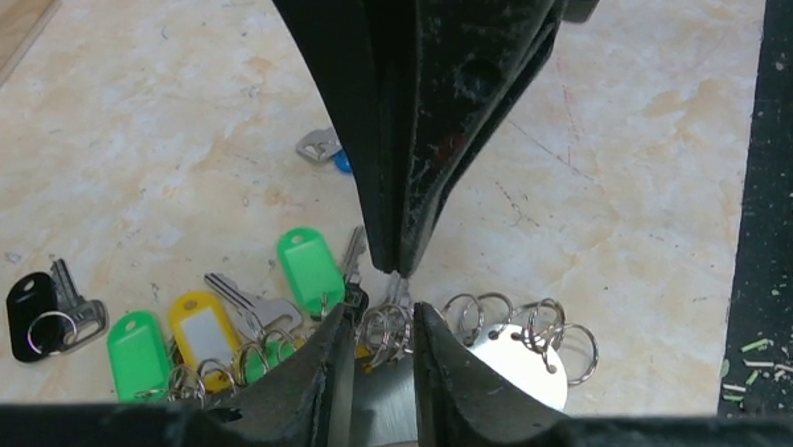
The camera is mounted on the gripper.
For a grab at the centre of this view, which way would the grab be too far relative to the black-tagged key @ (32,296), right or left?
Right.
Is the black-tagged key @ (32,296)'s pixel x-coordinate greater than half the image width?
No.
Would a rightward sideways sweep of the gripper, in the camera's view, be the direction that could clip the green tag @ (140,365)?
No.
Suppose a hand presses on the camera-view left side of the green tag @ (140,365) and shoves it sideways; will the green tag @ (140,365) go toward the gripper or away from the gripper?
Toward the gripper.
